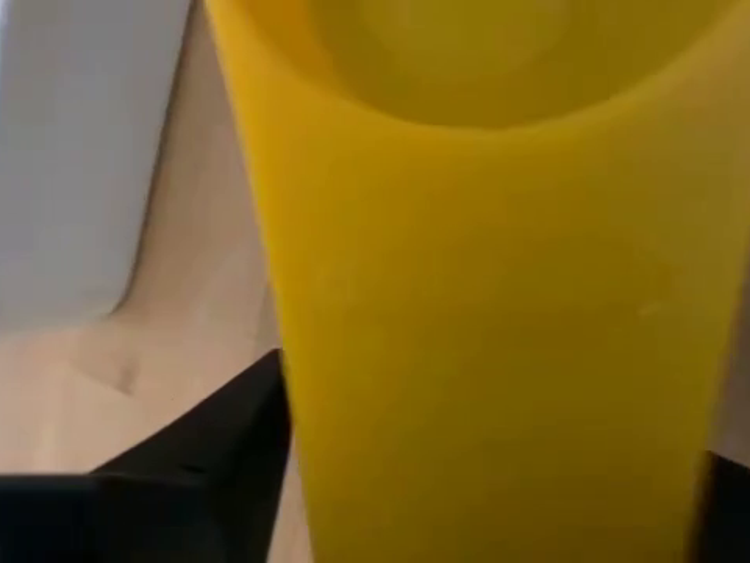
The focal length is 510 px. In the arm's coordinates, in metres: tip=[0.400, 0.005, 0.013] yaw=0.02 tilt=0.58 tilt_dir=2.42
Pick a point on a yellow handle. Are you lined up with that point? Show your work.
Yellow handle: at (511, 149)
Where the gripper would land: (416, 362)
Error right in the image ≈ 0.035 m
Error up in the image ≈ 0.029 m
Image right, in the arm's axes = (cos(yaw), sin(yaw)) = (cos(0.02), sin(0.02)) = (1.000, 0.020)
Image up, in the arm's axes = (-sin(yaw), cos(yaw)) = (-0.020, 1.000)
Move = error right × image right + error up × image up = 0.035 × (1.000, 0.020) + 0.029 × (-0.020, 1.000) = (0.034, 0.030) m
Target = tip + move = (0.400, 0.005) + (0.034, 0.030) = (0.434, 0.035) m
Distance to move = √(0.034² + 0.030²) = 0.045 m
Lined up (within 0.02 m)? 0.045 ≥ 0.02, so no
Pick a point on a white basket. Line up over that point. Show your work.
White basket: at (0, 96)
Where the gripper would land: (416, 362)
Error right in the image ≈ -0.081 m
Error up in the image ≈ 0.064 m
Image right, in the arm's axes = (cos(yaw), sin(yaw)) = (cos(0.02), sin(0.02)) = (1.000, 0.020)
Image up, in the arm's axes = (-sin(yaw), cos(yaw)) = (-0.020, 1.000)
Move = error right × image right + error up × image up = -0.081 × (1.000, 0.020) + 0.064 × (-0.020, 1.000) = (-0.082, 0.062) m
Target = tip + move = (0.400, 0.005) + (-0.082, 0.062) = (0.318, 0.067) m
Distance to move = √((-0.082)² + 0.062²) = 0.103 m
Lined up already (within 0.02 m)? 0.103 ≥ 0.02, so no
